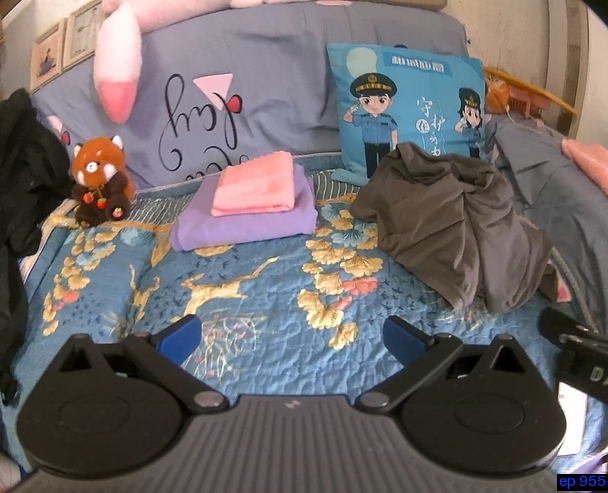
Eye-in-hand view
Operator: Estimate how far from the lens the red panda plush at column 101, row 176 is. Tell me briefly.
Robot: Estimated at 58.5 cm.
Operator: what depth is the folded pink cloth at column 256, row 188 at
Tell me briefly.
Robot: Maybe 53.5 cm.
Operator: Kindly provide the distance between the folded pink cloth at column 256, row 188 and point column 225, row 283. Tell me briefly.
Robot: Estimated: 18.8 cm.
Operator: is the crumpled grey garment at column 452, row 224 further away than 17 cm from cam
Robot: Yes
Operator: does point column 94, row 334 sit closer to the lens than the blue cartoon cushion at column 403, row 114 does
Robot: Yes
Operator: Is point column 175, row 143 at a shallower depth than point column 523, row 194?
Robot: No
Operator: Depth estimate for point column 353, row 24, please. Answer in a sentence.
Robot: The depth is 57.3 cm.
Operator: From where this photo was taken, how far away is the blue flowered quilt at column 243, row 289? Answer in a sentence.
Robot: It's about 47.6 cm away.
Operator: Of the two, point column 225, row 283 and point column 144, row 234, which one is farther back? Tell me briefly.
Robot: point column 144, row 234
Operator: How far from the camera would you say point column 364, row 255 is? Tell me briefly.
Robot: 50.4 cm.
